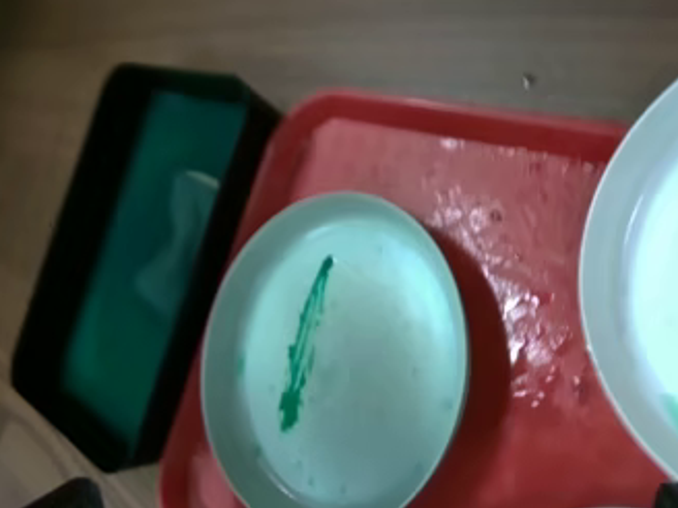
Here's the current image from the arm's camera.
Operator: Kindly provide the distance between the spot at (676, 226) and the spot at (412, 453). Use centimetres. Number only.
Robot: 16.3
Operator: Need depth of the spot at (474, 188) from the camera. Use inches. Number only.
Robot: 13.3
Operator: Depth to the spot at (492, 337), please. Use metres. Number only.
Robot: 0.315
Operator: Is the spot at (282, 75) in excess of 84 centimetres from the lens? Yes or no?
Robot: No.
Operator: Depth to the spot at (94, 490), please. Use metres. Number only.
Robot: 0.093
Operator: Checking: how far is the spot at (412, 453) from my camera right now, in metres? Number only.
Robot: 0.328
